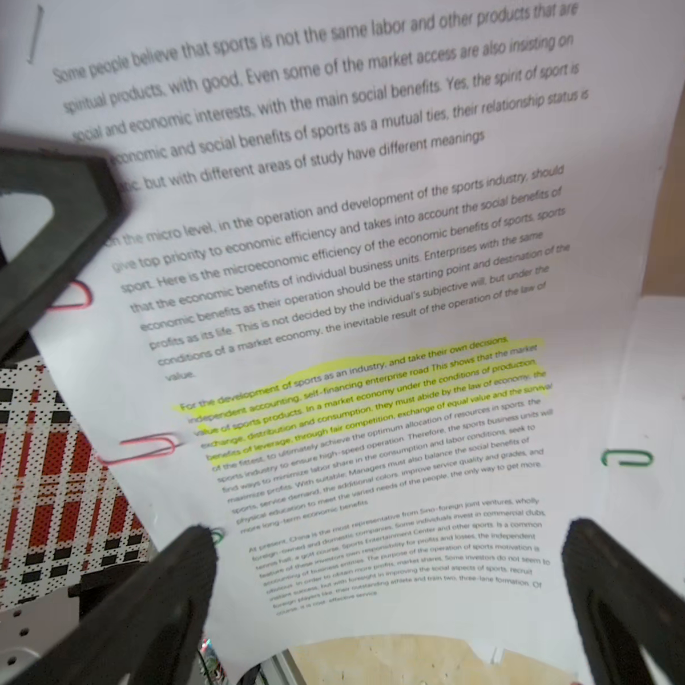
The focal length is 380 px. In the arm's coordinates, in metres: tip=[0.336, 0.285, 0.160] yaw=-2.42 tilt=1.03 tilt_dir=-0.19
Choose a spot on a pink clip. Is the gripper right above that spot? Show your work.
Pink clip: at (83, 305)
Going straight down, the gripper lands at: (593, 507)
Gap right in the image: about -0.071 m
Gap up in the image: about 0.064 m
Image right, in the arm's axes = (cos(yaw), sin(yaw)) = (cos(-2.42), sin(-2.42)) = (-0.751, -0.661)
Image up, in the arm's axes = (-sin(yaw), cos(yaw)) = (0.661, -0.751)
Move = gap right * image right + gap up * image up = -0.071 * (-0.751, -0.661) + 0.064 * (0.661, -0.751) = (0.096, -0.001) m
Target = tip + move = (0.336, 0.285) + (0.096, -0.001) = (0.432, 0.284) m
Distance to move = sqrt(0.096^2 + (-0.001)^2) = 0.096 m
Lined up (within 0.02 m)? 0.096 >= 0.02, so no
